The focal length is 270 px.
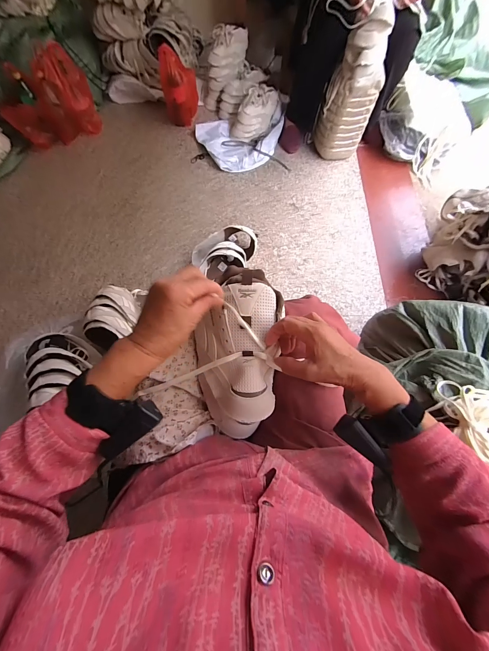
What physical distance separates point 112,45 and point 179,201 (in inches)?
36.50

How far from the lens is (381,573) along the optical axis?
20.1 cm

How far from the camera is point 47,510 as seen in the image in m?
0.242

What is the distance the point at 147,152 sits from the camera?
1271mm

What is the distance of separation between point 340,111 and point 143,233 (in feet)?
2.969

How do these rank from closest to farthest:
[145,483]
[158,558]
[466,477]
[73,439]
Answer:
[158,558]
[73,439]
[466,477]
[145,483]

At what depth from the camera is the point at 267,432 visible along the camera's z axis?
414 mm

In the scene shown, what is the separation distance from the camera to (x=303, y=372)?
34.4cm

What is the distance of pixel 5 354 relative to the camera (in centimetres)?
76.5

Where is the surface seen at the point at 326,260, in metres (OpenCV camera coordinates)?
(0.303, -0.241, 1.055)

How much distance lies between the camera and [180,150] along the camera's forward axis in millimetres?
1290

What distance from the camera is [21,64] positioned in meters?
1.134

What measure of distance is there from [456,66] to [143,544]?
1.956 metres

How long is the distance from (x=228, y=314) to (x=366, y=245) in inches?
36.02

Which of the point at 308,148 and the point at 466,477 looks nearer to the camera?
the point at 466,477

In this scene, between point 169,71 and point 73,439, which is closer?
point 73,439

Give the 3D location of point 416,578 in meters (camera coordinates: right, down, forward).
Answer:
(0.128, 0.191, 0.202)

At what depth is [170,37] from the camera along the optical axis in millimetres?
1382

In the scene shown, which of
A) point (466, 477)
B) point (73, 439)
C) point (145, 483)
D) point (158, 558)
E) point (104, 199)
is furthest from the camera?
point (104, 199)

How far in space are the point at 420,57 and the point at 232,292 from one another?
5.885 ft

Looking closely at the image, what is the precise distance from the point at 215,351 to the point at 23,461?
24.6cm

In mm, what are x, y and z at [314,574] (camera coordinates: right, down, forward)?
(53, 191, 202)

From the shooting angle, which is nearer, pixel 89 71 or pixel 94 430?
pixel 94 430
